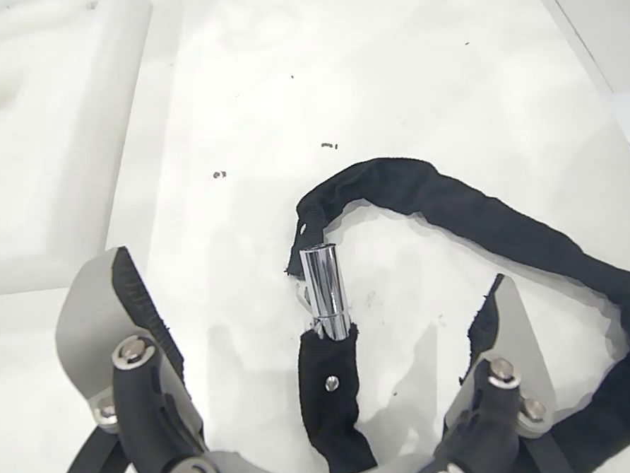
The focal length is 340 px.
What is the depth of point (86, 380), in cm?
8.3
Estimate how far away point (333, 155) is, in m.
0.24
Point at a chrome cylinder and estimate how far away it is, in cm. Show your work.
Location: (325, 289)
Opposite edges: (316, 247), (335, 340)
Apparent size = sqrt((335 - 316)^2 + (340 - 247)^2) = 95 px
True size ≈ 4.6 cm
Depth = focal length * true size / apparent size = 340 * 4.6 / 95 = 16.5 cm
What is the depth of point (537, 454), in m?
0.07
